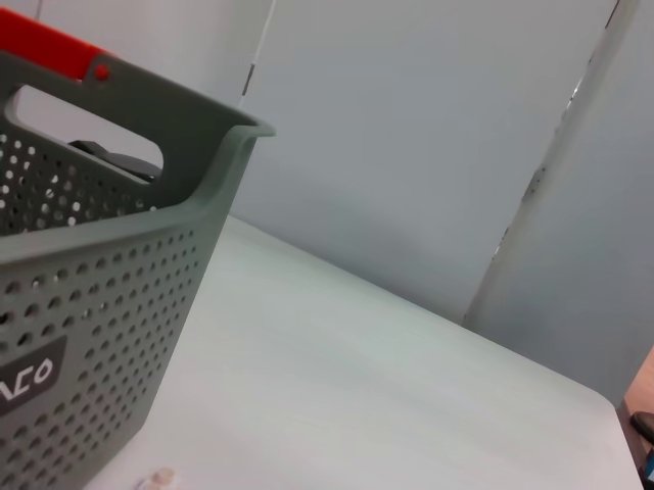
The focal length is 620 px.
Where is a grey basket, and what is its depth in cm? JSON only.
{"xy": [107, 283], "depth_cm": 23.1}
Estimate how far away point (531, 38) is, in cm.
74.1
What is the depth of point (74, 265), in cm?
20.1
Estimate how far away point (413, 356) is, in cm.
62.7
